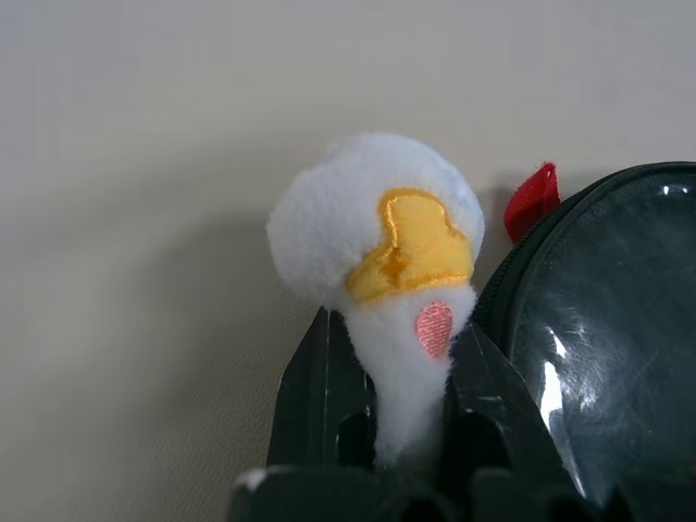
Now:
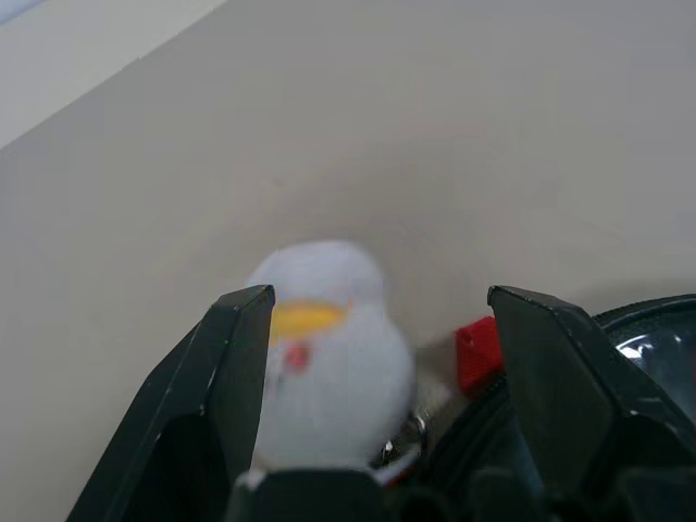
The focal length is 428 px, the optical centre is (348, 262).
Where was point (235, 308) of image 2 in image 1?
on the gripper
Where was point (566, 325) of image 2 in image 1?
on the gripper
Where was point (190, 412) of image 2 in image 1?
on the gripper
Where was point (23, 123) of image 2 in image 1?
out of view
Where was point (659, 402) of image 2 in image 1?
on the gripper
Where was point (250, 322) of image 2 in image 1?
on the gripper
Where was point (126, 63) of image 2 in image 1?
out of view
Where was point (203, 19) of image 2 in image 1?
out of view
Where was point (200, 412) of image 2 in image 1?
on the gripper
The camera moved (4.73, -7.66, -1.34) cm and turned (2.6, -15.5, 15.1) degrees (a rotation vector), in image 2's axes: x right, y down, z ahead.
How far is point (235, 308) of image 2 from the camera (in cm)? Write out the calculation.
In image 1: it moves with the camera, so can't triangulate
Estimated depth ≈ 8.0 cm
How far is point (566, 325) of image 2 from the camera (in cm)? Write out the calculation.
In image 1: it moves with the camera, so can't triangulate
Estimated depth ≈ 7.3 cm
